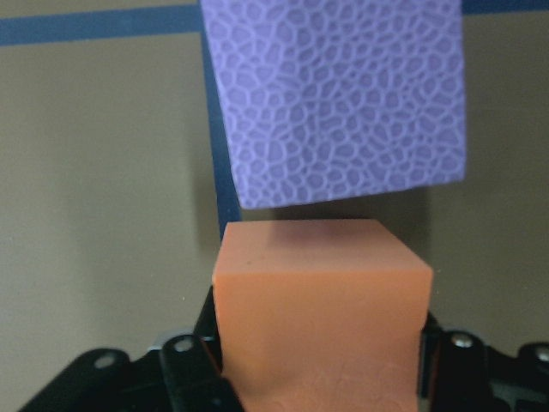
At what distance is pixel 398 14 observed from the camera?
91mm

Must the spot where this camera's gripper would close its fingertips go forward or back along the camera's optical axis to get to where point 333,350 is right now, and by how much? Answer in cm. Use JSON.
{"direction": "back", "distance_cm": 4.0}

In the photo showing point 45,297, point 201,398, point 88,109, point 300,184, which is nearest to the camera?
point 201,398

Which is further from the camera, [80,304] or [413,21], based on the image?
[80,304]

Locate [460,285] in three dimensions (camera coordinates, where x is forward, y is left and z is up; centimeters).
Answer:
(17.8, -7.9, -3.6)

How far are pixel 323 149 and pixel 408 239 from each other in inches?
3.55

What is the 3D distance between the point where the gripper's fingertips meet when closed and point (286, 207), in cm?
4.1

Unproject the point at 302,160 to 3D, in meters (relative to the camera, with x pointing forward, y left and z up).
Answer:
(0.101, -0.005, 0.011)

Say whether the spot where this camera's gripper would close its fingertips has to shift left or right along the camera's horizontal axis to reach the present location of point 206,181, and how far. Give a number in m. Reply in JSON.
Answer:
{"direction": "left", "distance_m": 0.043}

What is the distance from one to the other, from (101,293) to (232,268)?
0.101 metres

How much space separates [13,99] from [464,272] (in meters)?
0.204

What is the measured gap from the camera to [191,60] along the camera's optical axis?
15.6cm

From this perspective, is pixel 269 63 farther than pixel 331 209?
No

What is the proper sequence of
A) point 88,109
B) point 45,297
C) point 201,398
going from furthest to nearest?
1. point 45,297
2. point 88,109
3. point 201,398

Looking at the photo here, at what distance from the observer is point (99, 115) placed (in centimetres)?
16.3

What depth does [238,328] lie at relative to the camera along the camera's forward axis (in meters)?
0.117

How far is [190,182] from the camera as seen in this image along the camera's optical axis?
16.9cm

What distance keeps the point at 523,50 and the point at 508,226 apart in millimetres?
70

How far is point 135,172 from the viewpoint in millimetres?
169

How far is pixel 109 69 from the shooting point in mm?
158

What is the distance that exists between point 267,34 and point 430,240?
118 mm

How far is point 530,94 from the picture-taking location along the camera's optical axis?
0.508 feet

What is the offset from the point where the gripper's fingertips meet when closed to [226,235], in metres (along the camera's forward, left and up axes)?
(-0.013, 0.032, 0.027)

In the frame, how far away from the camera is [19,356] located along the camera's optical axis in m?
0.197

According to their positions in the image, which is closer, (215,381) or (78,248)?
(215,381)

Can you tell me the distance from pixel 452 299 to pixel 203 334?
11.8 cm

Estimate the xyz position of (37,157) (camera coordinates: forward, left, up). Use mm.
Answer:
(169, 103, 20)
